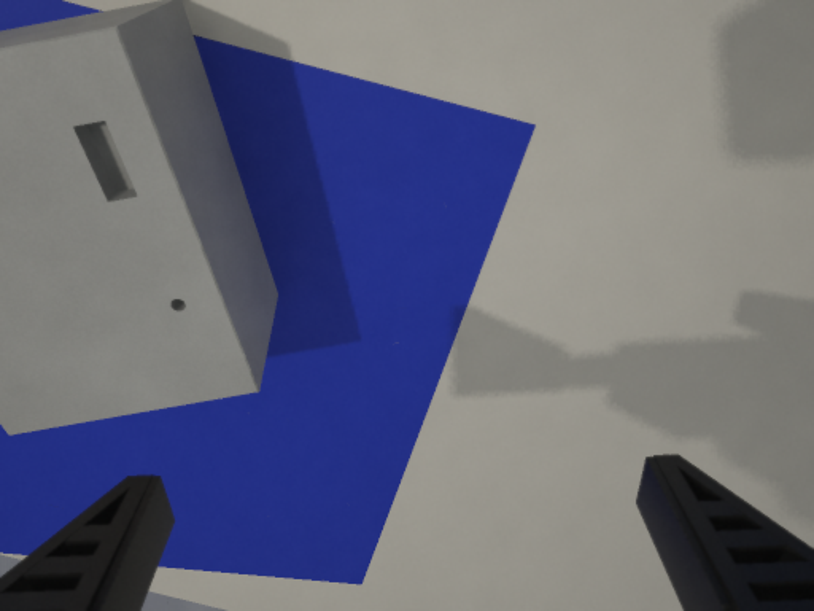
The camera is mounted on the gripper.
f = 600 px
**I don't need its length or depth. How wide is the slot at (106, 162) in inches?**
About 0.3 inches.

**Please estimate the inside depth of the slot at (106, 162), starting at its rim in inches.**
About 0.3 inches.

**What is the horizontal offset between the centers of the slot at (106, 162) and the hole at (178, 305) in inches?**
About 1.7 inches.

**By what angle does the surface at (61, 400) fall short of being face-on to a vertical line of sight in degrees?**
About 0 degrees.

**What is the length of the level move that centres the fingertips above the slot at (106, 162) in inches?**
About 3.2 inches.

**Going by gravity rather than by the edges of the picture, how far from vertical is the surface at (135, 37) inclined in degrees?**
About 0 degrees.

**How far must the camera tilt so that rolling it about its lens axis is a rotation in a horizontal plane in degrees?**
About 33 degrees.

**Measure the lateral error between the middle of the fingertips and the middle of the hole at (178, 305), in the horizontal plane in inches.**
About 2.4 inches.

